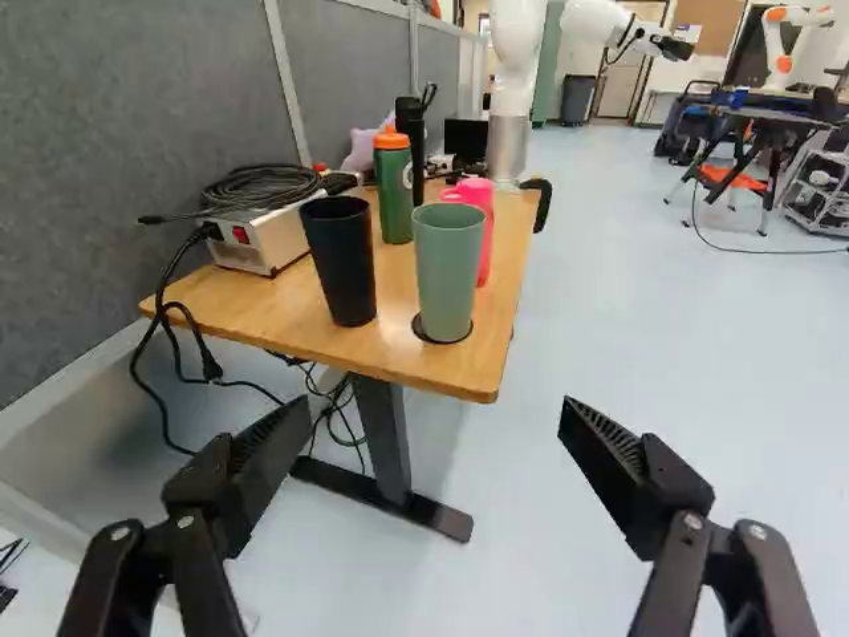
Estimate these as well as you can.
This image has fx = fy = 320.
Operator: Depth-wise, the grey partition or the green cup at pixel column 449, row 270: which comes first?
Robot: green cup
Operator: gripper aperture needed for the green cup at pixel column 449, row 270? Answer in inches. Number only.
Robot: 2.9
Operator: check: width of the black cup at pixel column 341, row 259 < 7 inches? Write 1 for yes and 0 for no.
Robot: 1
Operator: How big is the black cup at pixel column 341, row 259 along its longest side? Answer in inches. Number only.
Robot: 7.2
Operator: Tell me the distance from the camera to the orange lid. Answer in inches. Number only.
Robot: 22.8
Operator: depth of the black cup at pixel column 341, row 259
Answer in inches. Number only.
Robot: 15.7
